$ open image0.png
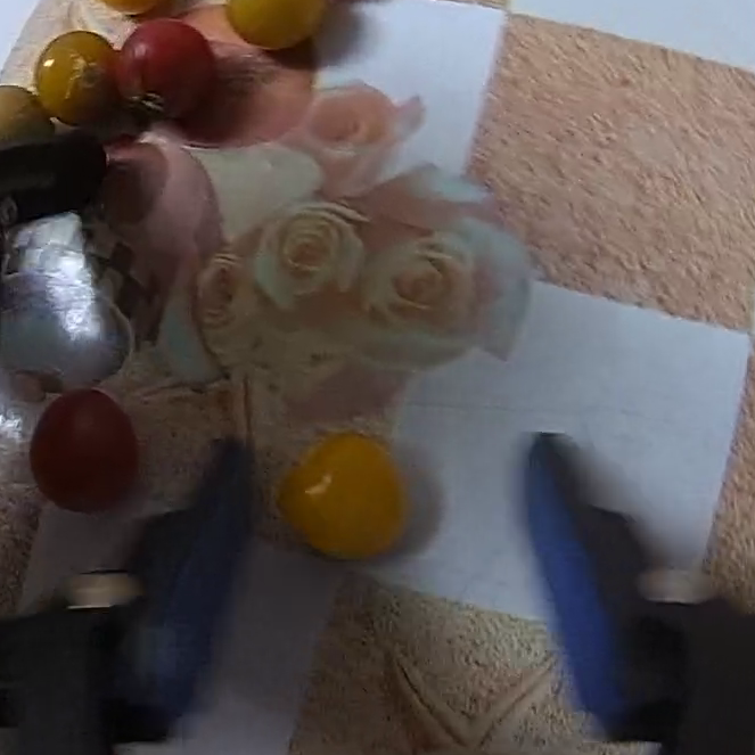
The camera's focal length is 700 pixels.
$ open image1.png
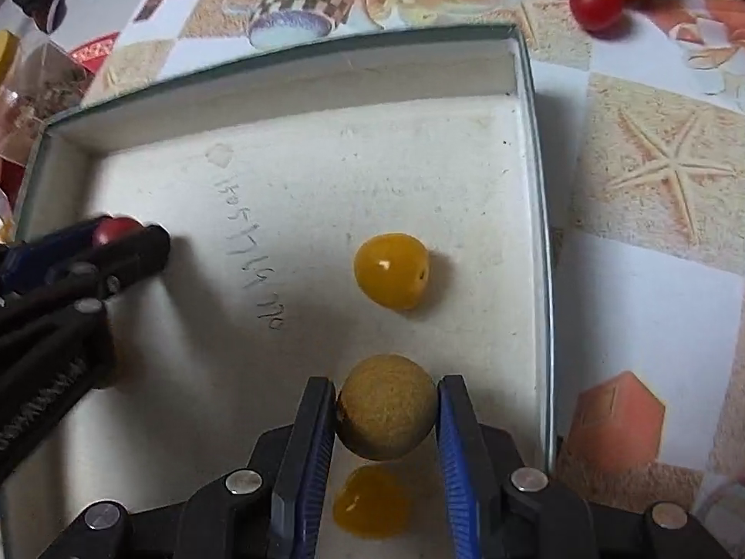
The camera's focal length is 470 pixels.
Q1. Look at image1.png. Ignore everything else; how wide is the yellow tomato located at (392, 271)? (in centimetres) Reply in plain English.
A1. The yellow tomato located at (392, 271) is roughly 2.3 cm across.

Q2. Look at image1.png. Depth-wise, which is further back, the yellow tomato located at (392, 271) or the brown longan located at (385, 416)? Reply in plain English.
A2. Of the yellow tomato located at (392, 271) and the brown longan located at (385, 416), the one with the larger depth is the yellow tomato.

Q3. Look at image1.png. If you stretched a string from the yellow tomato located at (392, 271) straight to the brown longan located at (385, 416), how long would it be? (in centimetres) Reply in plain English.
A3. The actual distance between the yellow tomato located at (392, 271) and the brown longan located at (385, 416) is close to 4.2 cm.

